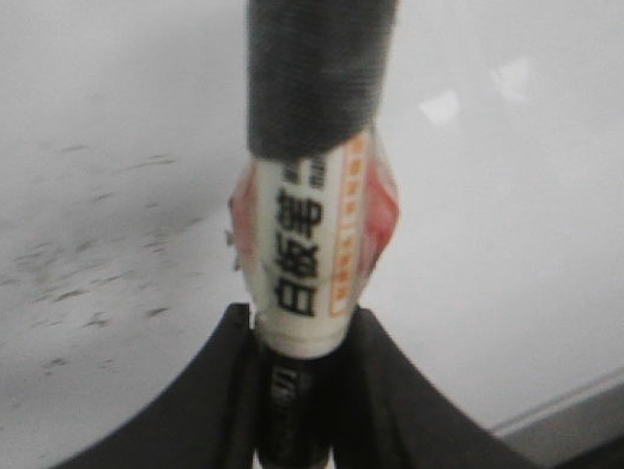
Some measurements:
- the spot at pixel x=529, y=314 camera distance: 0.29 m
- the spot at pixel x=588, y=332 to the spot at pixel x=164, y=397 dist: 0.29 m
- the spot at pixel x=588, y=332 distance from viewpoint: 0.32 m
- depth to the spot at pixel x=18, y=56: 0.14 m
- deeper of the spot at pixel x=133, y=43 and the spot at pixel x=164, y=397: the spot at pixel x=133, y=43
